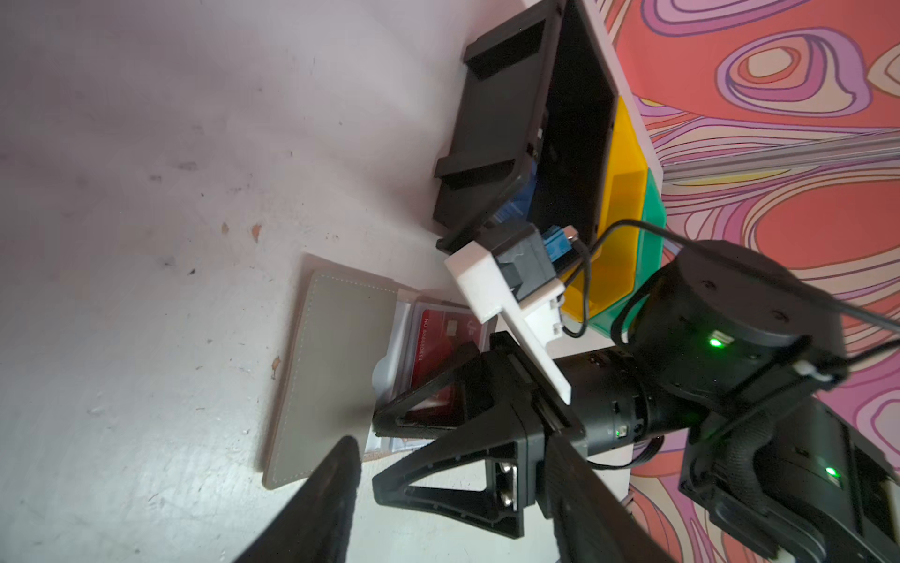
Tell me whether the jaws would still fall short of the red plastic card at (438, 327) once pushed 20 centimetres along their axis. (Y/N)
N
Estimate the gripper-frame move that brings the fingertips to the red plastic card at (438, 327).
0.8 centimetres to the left, 4.5 centimetres down and 12.7 centimetres forward
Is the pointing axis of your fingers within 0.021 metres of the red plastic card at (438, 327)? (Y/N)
N
